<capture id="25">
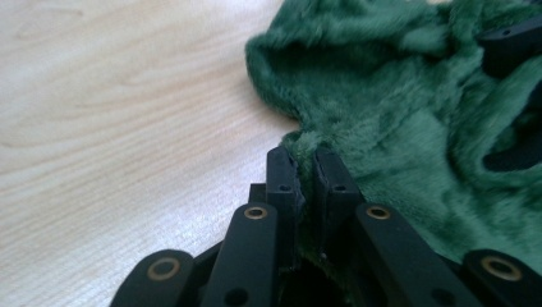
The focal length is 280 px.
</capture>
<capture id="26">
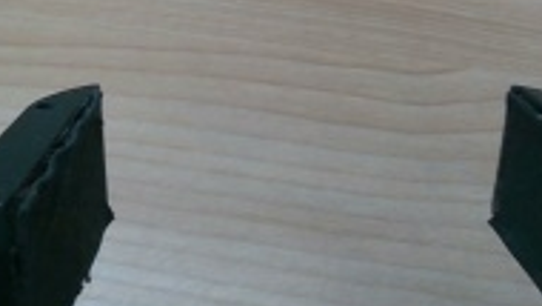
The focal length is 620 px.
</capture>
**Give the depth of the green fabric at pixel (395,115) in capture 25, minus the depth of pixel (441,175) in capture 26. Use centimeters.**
-5.1 cm

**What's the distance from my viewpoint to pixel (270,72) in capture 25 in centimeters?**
9.9 cm

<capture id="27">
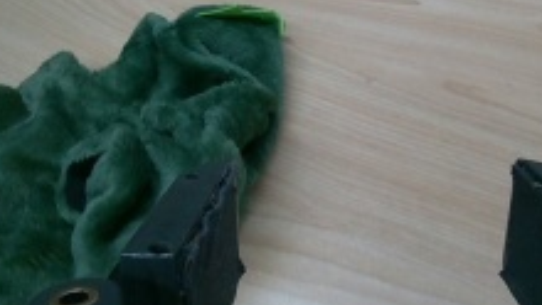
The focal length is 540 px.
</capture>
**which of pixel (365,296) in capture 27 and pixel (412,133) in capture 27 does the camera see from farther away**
Pixel (412,133) in capture 27

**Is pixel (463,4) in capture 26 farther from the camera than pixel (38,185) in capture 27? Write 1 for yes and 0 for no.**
0

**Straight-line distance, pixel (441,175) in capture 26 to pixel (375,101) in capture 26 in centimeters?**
2.5 cm

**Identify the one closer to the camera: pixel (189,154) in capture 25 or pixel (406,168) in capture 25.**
Pixel (406,168) in capture 25

